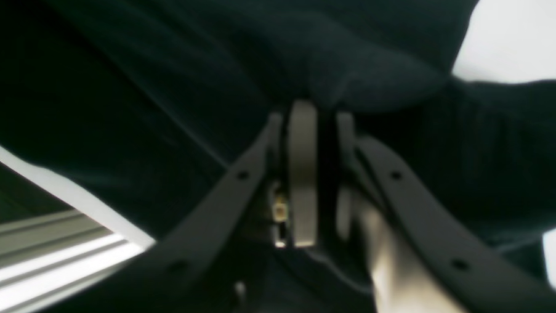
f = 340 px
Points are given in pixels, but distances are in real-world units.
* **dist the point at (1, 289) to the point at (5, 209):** 56 centimetres
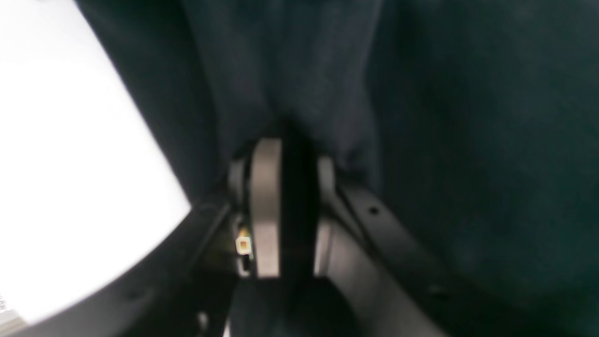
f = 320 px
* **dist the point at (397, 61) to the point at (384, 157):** 4 centimetres
